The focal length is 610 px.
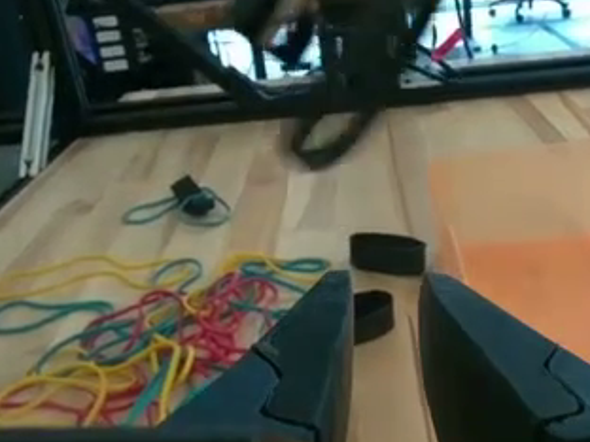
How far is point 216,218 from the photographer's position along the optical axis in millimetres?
517

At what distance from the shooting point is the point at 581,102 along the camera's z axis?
2.099ft

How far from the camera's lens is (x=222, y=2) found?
1760mm

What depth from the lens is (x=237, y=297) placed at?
40.5cm

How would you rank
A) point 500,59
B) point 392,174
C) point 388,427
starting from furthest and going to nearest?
point 500,59 > point 392,174 > point 388,427

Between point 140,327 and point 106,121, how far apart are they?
430 mm

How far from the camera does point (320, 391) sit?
6.5cm

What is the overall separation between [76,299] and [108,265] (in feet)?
0.14

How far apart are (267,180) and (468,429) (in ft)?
1.63

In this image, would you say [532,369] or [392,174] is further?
[392,174]

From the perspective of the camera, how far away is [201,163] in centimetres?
63.6

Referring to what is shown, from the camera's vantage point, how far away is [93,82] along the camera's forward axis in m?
0.78

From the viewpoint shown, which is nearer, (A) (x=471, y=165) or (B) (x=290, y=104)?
(A) (x=471, y=165)

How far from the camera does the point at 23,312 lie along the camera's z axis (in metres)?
0.43

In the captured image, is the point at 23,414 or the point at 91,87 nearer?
the point at 23,414

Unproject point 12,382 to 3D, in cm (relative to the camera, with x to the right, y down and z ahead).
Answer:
(-16.0, 9.1, 36.4)

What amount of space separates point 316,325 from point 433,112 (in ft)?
2.07

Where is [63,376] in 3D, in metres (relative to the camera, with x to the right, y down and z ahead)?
(-0.129, 0.087, 0.357)

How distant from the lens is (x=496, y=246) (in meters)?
0.42

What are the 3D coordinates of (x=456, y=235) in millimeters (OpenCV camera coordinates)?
(111, 9, 417)

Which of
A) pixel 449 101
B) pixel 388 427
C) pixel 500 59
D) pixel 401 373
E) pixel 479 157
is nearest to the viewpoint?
pixel 388 427

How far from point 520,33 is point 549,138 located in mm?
3550

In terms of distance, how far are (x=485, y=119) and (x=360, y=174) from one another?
0.577 ft
